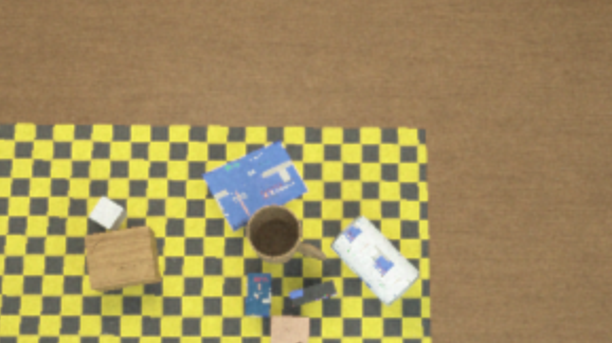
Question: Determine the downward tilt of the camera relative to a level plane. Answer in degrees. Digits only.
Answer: 76

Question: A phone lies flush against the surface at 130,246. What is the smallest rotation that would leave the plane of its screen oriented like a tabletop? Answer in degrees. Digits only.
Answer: 1

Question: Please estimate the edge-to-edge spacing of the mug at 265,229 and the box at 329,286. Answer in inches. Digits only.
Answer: 1.2

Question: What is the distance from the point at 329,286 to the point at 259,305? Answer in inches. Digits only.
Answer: 4.1

